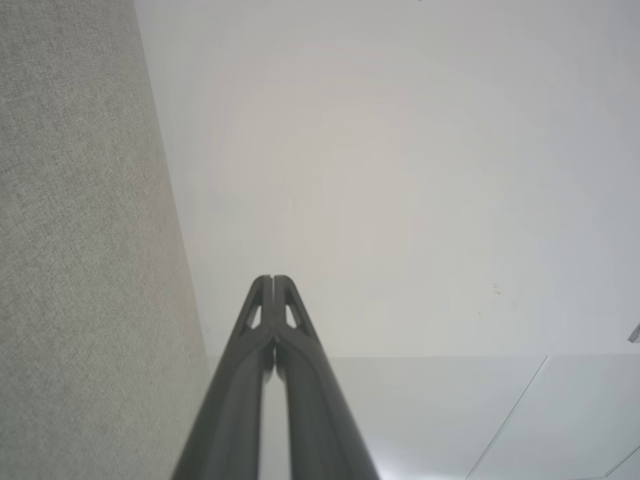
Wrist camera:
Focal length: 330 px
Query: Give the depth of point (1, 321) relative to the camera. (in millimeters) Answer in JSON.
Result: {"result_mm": 139}
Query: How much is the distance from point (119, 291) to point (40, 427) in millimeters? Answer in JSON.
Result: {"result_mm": 103}
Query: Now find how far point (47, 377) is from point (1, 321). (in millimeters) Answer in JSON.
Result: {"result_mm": 49}
